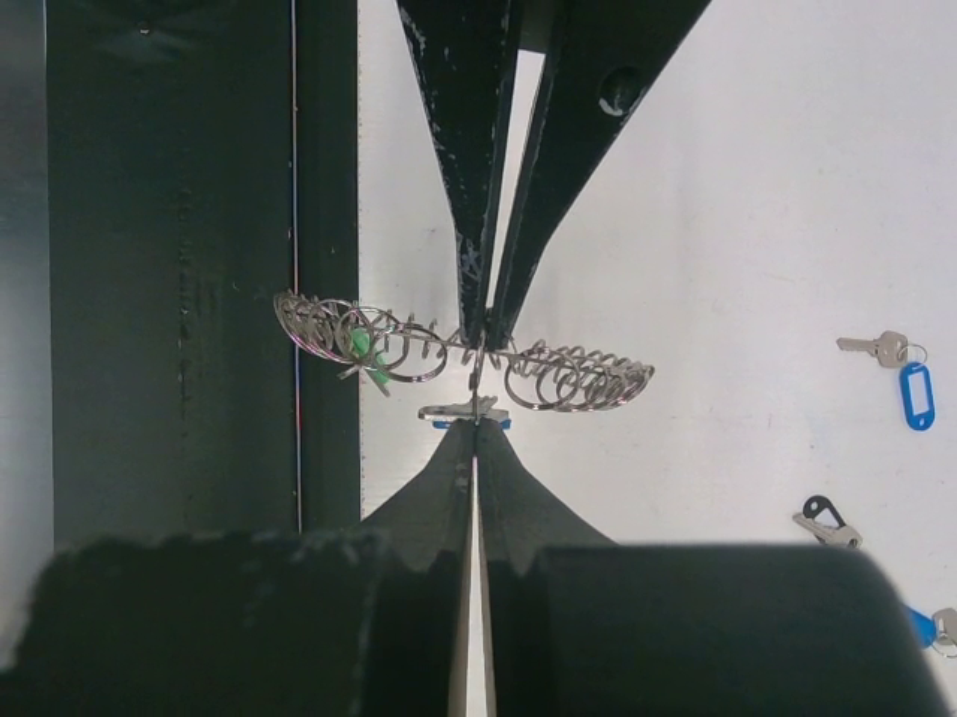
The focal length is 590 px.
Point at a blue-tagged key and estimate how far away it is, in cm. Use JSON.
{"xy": [915, 374], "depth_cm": 40.1}
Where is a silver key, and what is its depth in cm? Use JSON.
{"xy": [888, 347], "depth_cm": 39.8}
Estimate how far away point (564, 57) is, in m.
0.10
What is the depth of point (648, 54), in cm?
9.4
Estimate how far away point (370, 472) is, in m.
0.35
